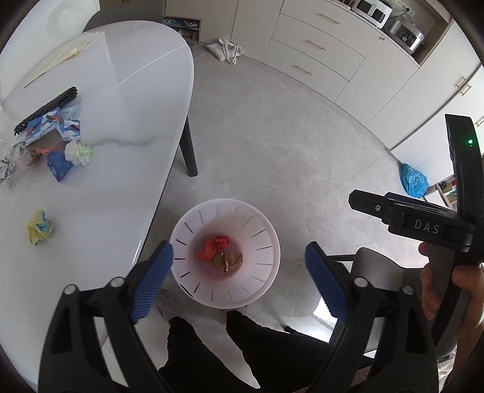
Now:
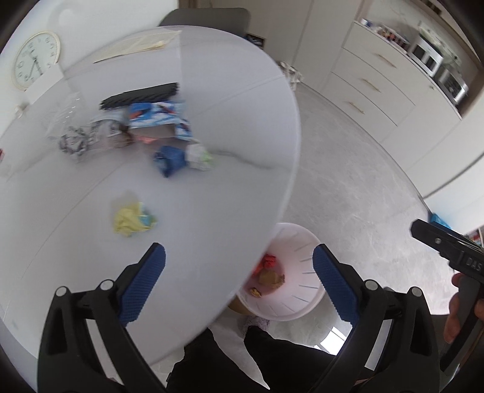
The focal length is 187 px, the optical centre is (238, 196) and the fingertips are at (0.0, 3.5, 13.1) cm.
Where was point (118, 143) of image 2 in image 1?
[27, 161]
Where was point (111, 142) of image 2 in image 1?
[23, 162]
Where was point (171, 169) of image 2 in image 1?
[59, 173]
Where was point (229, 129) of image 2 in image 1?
[112, 116]
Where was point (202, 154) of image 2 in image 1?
[76, 150]
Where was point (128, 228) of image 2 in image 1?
[35, 237]
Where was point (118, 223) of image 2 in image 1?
[30, 234]
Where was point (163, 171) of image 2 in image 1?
[56, 176]
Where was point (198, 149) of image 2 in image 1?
[71, 146]
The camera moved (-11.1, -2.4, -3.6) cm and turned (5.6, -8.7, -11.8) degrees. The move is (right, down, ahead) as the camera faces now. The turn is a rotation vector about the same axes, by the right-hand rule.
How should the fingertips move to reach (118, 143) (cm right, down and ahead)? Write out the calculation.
Match in image 1: (27, 161)
Lens distortion: too large to triangulate
Depth by eye ~ 23.2 cm
Right of the camera ~ -18.2 cm
Down from the camera ~ -8.2 cm
From the fingertips = (right, down, depth) - fingertips = (-18.2, -8.2, 23.2) - (0.0, 3.5, 13.1) = (-18.2, -11.7, 10.1) cm
Between the fingers? no
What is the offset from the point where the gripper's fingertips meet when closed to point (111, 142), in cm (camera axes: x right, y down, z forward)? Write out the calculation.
Match in image 1: (23, 162)
Lens distortion: too large to triangulate
Depth by eye ~ 22.8 cm
Right of the camera ~ -19.5 cm
Down from the camera ~ -8.3 cm
From the fingertips = (right, down, depth) - fingertips = (-19.5, -8.3, 22.8) - (0.0, 3.5, 13.1) = (-19.5, -11.8, 9.7) cm
Between the fingers? no
